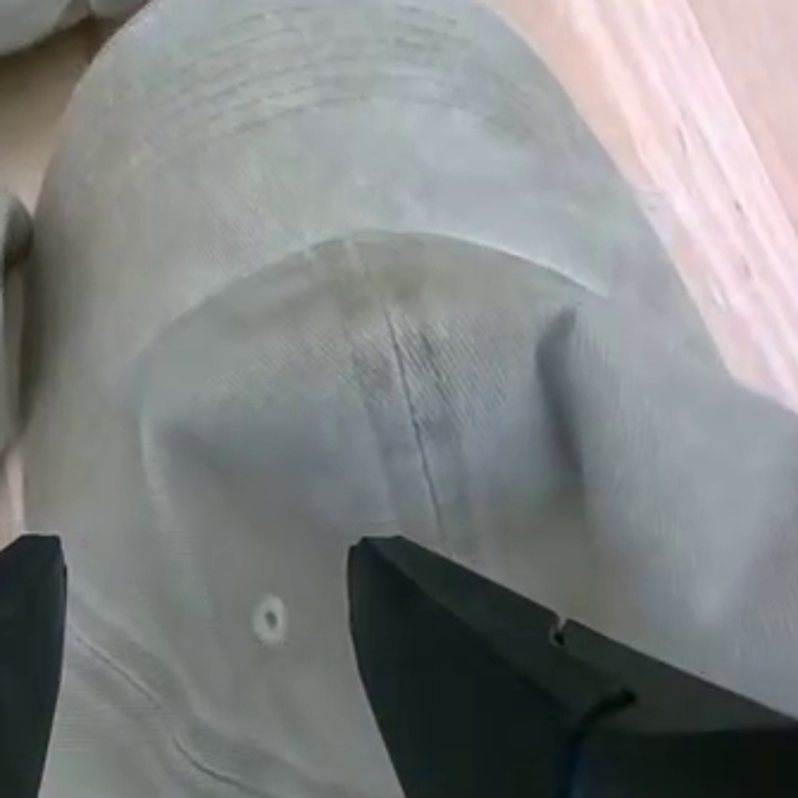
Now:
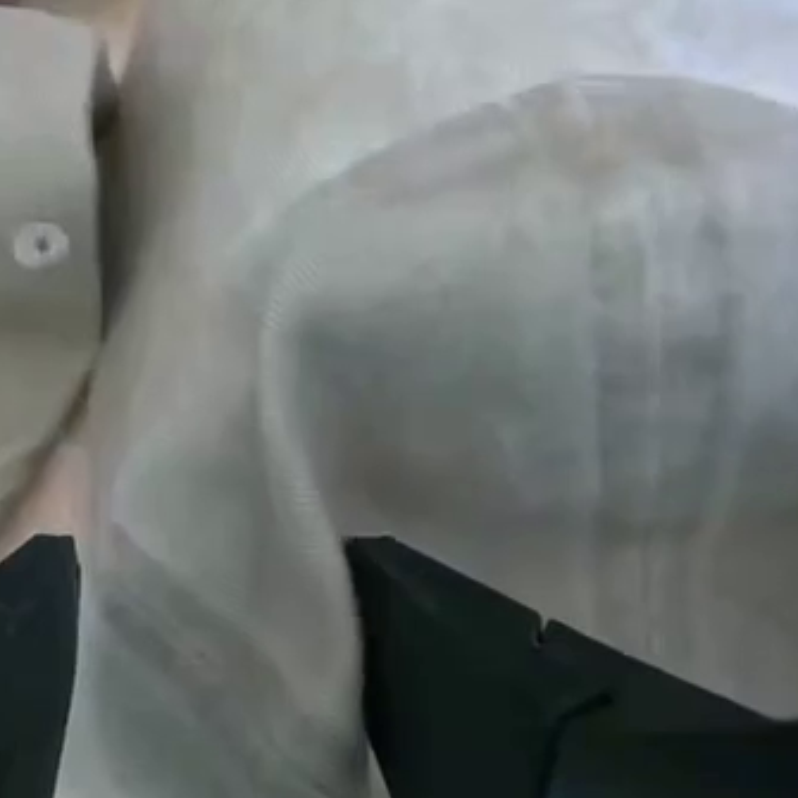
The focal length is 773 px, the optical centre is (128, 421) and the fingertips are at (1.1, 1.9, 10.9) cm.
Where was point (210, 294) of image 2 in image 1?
[110, 392]
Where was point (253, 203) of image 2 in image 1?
[138, 324]
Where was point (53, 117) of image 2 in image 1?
out of view
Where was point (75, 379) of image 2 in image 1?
out of view
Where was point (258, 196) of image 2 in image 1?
[142, 318]
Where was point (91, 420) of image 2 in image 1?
[9, 489]
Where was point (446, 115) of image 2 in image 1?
[268, 261]
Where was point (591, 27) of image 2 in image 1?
[364, 195]
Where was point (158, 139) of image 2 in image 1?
[64, 273]
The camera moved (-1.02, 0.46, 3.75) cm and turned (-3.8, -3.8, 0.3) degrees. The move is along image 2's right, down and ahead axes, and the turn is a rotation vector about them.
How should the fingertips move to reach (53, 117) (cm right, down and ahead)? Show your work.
Same point in image 1: out of view, so can't triangulate
Depth ≈ 12.1 cm
Right of the camera = (x − centre x) × depth ÷ focal length = (53 − 128) × 12.1 ÷ 773 = -1.2 cm
Down from the camera = (y − centre y) × depth ÷ focal length = (117 − 421) × 12.1 ÷ 773 = -4.8 cm
From the fingertips = (right, down, depth) − fingertips = (-1.2, -4.8, 12.1) − (1.1, 1.9, 10.9) = (-2.3, -6.7, 1.2) cm
Between the fingers? no
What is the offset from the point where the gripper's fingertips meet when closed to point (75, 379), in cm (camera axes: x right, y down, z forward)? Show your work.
Same point in image 1: out of view, so can't triangulate
Depth ≈ 15.1 cm
Right of the camera = (x − centre x) × depth ÷ focal length = (75 − 128) × 15.1 ÷ 773 = -1.0 cm
Down from the camera = (y − centre y) × depth ÷ focal length = (379 − 421) × 15.1 ÷ 773 = -0.8 cm
From the fingertips = (right, down, depth) − fingertips = (-1.0, -0.8, 15.1) − (1.1, 1.9, 10.9) = (-2.1, -2.7, 4.2) cm
Between the fingers? no
